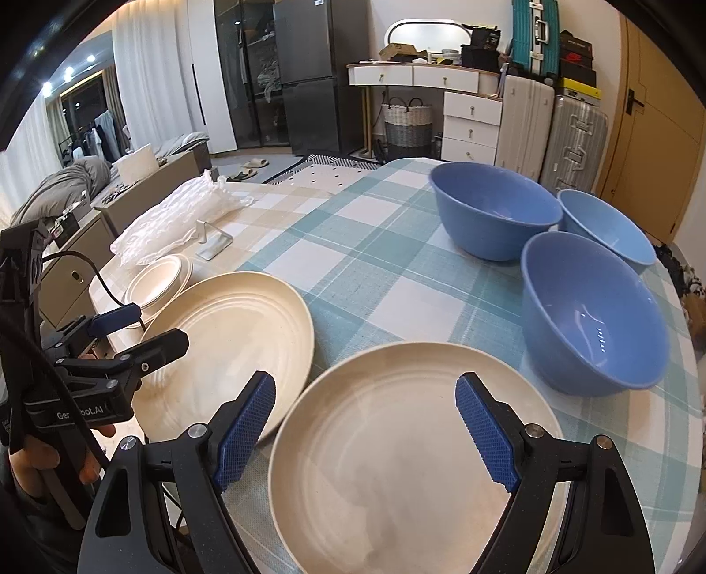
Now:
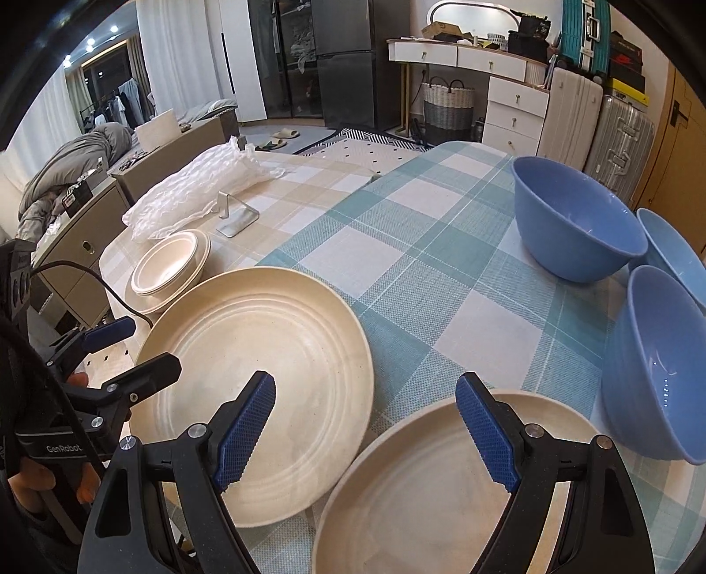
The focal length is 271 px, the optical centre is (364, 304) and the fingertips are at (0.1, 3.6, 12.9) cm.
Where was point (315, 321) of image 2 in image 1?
[276, 309]
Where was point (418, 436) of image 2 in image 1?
[352, 380]
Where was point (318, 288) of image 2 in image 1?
[278, 284]
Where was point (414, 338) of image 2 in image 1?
[351, 315]
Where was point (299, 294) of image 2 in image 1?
[264, 291]
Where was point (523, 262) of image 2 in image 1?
[450, 251]
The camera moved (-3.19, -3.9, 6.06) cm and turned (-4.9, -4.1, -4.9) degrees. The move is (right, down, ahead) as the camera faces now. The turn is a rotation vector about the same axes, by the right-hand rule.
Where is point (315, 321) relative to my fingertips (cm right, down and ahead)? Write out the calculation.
Same point in image 1: (276, 309)
Lens distortion: small
With the camera's turn undone = (276, 309) rotated by (4.9, 4.1, 4.9) degrees = (298, 279)
Parallax in y = 279 - 321 = -42 px
Pixels from centre = 279 - 304 = -25 px
Depth = (focal length × move down - pixels from centre × move ahead) / parallax = (271 × (-3.9) - (-25) × 6.06) / (-42) = (-1056.9 - (-151.5)) / (-42) = -905.4 / (-42) = 21.6 cm
Right of the camera = (x - centre x) × depth / focal length = (315 - 364) × 21.6 / 271 = -3.9 cm
Down from the camera = (y - centre y) × depth / focal length = (321 - 304) × 21.6 / 271 = 1.4 cm
From the fingertips = (right, down, depth) - fingertips = (-3.9, 1.4, 21.6) - (0.1, 3.6, 12.9) = (-4.0, -2.2, 8.7) cm
Is that point where the fingertips would close? no
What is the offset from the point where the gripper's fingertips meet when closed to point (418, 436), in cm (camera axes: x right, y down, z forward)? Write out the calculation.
Same point in image 1: (352, 380)
Lens distortion: too large to triangulate
Depth ≈ 14.3 cm
Right of the camera ≈ 3.2 cm
Down from the camera ≈ 7.8 cm
From the fingertips = (right, down, depth) - fingertips = (3.2, 7.8, 14.3) - (0.1, 3.6, 12.9) = (3.1, 4.2, 1.4) cm
Is that point where the fingertips would close? no
